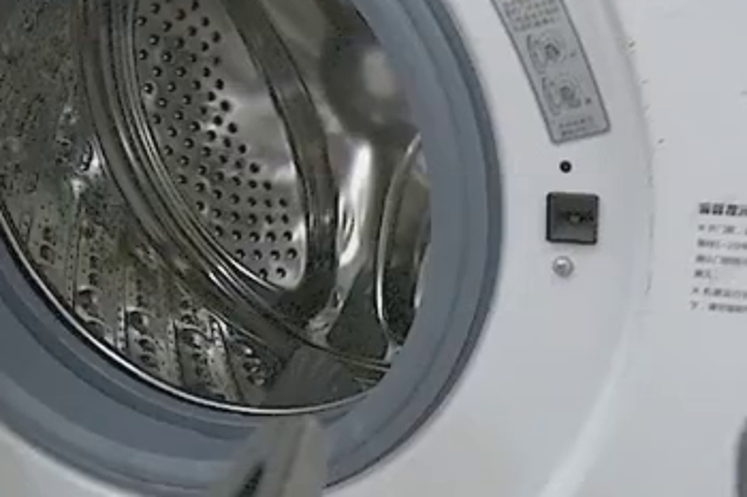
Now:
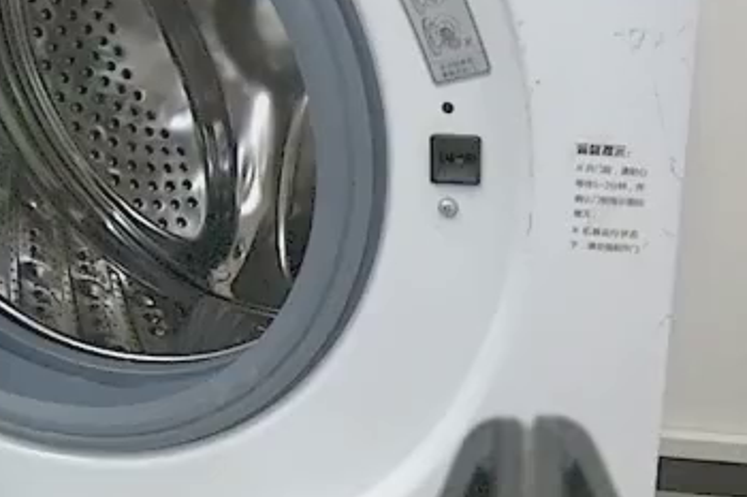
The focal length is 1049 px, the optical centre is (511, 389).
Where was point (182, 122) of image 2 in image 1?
[285, 174]
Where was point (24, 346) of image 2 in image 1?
[130, 395]
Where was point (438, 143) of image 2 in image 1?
[555, 202]
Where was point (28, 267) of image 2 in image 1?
[135, 316]
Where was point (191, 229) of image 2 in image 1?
[290, 279]
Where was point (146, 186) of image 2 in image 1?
[247, 237]
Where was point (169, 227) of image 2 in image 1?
[269, 277]
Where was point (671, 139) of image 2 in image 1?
out of view
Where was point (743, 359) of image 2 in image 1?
out of view
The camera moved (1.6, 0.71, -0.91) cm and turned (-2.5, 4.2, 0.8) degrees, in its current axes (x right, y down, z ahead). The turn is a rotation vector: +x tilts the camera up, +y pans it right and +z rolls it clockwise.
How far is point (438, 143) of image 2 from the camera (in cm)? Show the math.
Same point in image 1: (555, 202)
Lens distortion: small
Without the rotation = (555, 202) rotated by (2.5, -4.2, -0.8) degrees = (475, 154)
Disparity in x = 475 - 438 = 37 px
Pixels from centre = 475 - 511 = -36 px
Depth = (focal length × move right - pixels from centre × move ahead) / disparity = (1049 × 1.6 - (-36) × (-0.91)) / 37 = (1678.4 - 32.76) / 37 = 1645.64 / 37 = 44.5 cm
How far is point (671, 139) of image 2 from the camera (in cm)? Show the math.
Same point in image 1: out of view, so can't triangulate
Depth ≈ 42.1 cm
